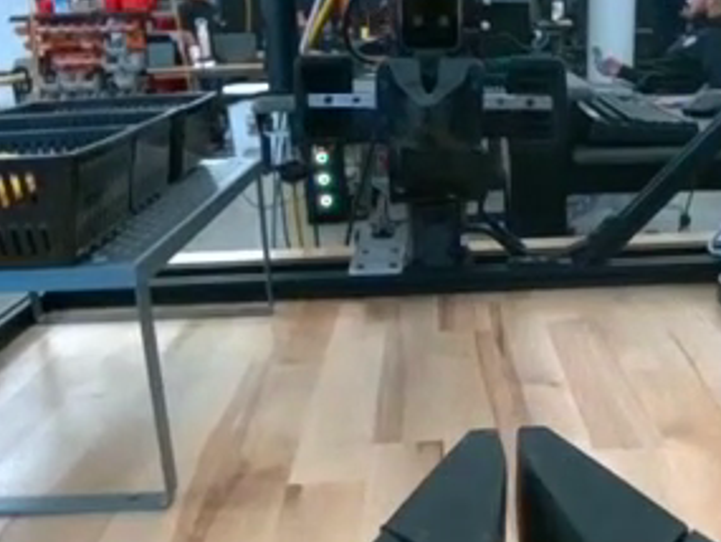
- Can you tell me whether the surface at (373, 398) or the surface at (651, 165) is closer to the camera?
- The surface at (373, 398).
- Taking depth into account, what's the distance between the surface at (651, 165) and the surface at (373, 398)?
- 66.3 centimetres.
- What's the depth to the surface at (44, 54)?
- 450.7 centimetres.
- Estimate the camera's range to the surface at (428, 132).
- 53.8 centimetres.
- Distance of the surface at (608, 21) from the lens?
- 373.0 centimetres.
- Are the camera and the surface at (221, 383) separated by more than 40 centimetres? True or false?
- True.
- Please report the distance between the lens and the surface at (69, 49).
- 450.4 centimetres.
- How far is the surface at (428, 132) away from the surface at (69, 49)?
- 439.1 centimetres.
